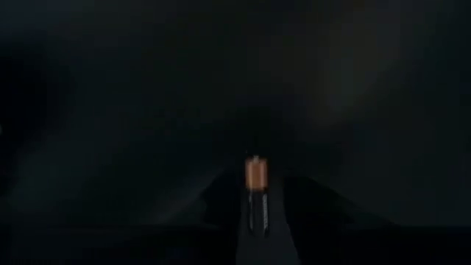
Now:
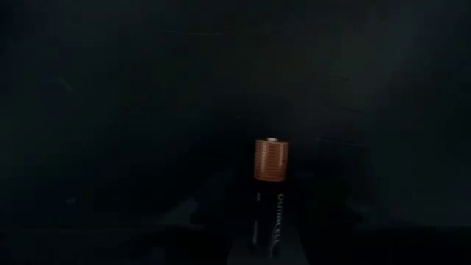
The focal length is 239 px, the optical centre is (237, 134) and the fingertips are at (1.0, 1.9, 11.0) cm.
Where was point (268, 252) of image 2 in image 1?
[261, 234]
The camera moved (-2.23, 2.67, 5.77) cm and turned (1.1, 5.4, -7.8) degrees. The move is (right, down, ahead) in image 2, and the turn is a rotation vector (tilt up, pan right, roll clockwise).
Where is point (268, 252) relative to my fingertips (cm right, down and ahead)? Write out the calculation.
Match in image 1: (261, 234)
Lens distortion: small
Corrected for the turn = (261, 234) rotated by (-1.1, -5.4, 7.8) degrees = (224, 240)
Shift in x = 224 - 268 = -44 px
Pixels from centre = 224 - 237 = -13 px
Depth = (focal length * move right - pixels from centre * move ahead) / shift = (239 * (-2.23) - (-13) * 5.77) / (-44) = (-532.97 - (-75.01)) / (-44) = -457.96 / (-44) = 10.4 cm
Right of the camera = (x - centre x) * depth / focal length = (268 - 237) * 10.4 / 239 = 1.3 cm
Down from the camera = (y - centre y) * depth / focal length = (252 - 134) * 10.4 / 239 = 5.1 cm
From the fingertips = (right, down, depth) - fingertips = (1.3, 5.1, 10.4) - (1.0, 1.9, 11.0) = (0.3, 3.2, -0.6) cm
Between the fingers? no
